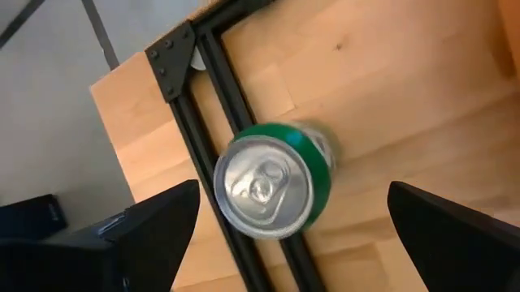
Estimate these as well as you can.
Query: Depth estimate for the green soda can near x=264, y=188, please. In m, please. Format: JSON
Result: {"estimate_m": 0.136}
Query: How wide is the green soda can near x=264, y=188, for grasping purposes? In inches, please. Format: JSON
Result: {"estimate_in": 2.6}
